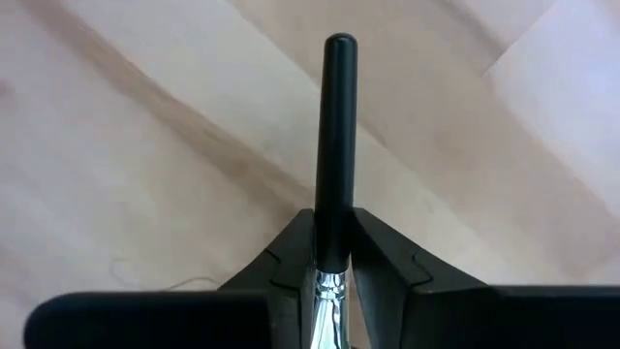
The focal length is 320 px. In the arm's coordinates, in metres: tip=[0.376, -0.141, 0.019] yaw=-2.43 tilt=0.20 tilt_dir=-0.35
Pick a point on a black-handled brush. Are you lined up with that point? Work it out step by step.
Black-handled brush: pixel (336, 136)
Where the gripper would land: (340, 228)
Gap right in the picture ≈ -0.002 m
Gap up in the picture ≈ 0.032 m
Picture right, in the arm's axes = (cos(yaw), sin(yaw)) = (cos(-2.43), sin(-2.43)) = (-0.757, -0.653)
Picture up, in the arm's axes = (-sin(yaw), cos(yaw)) = (0.653, -0.757)
Move = gap right * picture right + gap up * picture up = -0.002 * (-0.757, -0.653) + 0.032 * (0.653, -0.757) = (0.022, -0.023) m
Target = tip + move = (0.376, -0.141) + (0.022, -0.023) = (0.398, -0.164) m
Distance to move = sqrt(0.022^2 + (-0.023)^2) = 0.032 m
Lined up (within 0.02 m)? 0.032 >= 0.02, so no
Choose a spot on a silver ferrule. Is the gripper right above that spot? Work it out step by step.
Silver ferrule: pixel (329, 281)
Where the gripper would land: (340, 228)
Gap right in the picture ≈ -0.002 m
Gap up in the picture ≈ -0.015 m
Picture right, in the arm's axes = (cos(yaw), sin(yaw)) = (cos(-2.43), sin(-2.43)) = (-0.757, -0.653)
Picture up, in the arm's axes = (-sin(yaw), cos(yaw)) = (0.653, -0.757)
Move = gap right * picture right + gap up * picture up = -0.002 * (-0.757, -0.653) + (-0.015) * (0.653, -0.757) = (-0.008, 0.013) m
Target = tip + move = (0.376, -0.141) + (-0.008, 0.013) = (0.368, -0.128) m
Distance to move = sqrt((-0.008)^2 + 0.013^2) = 0.015 m
Lined up (within 0.02 m)? 0.015 < 0.02, so yes
